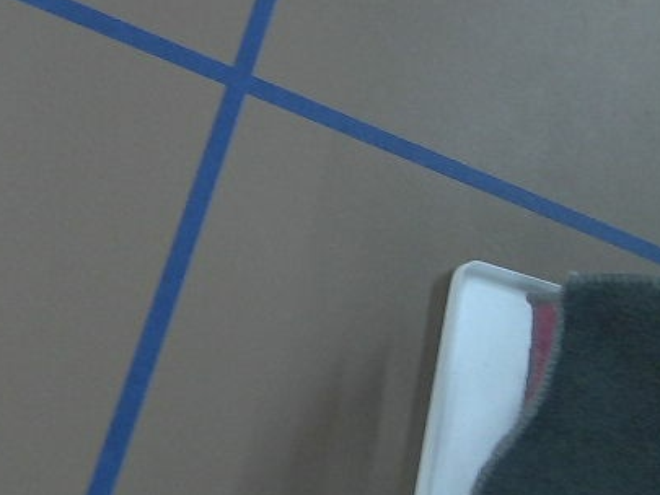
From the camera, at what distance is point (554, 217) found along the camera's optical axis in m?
0.415

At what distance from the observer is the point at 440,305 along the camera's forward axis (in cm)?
37.9

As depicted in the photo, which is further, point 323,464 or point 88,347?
point 323,464

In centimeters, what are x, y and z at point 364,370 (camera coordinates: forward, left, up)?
(35.7, -1.6, -5.7)

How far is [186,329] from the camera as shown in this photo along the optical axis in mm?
327

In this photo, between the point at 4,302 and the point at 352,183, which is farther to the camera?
the point at 352,183

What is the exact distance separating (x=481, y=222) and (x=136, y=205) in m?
0.177

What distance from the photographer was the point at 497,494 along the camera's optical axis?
0.954ft

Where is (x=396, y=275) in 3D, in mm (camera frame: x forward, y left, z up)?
(371, -32, -14)

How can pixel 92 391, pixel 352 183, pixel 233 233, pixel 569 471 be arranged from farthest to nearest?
1. pixel 352 183
2. pixel 233 233
3. pixel 92 391
4. pixel 569 471

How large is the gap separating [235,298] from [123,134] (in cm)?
8.8

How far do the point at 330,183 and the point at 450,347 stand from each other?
0.099 meters

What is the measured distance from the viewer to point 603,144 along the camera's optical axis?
437mm

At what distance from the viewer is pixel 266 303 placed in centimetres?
34.3

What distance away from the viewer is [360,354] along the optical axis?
0.358 meters

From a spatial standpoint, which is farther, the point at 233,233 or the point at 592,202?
the point at 592,202

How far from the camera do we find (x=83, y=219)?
0.317 meters

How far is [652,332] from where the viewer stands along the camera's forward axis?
0.917ft

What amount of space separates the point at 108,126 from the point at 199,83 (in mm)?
48

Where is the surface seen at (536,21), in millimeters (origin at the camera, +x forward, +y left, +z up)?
(432, -117, 128)

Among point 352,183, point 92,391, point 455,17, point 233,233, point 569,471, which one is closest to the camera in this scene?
point 569,471

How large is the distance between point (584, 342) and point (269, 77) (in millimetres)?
184

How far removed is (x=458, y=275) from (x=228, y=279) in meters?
0.116
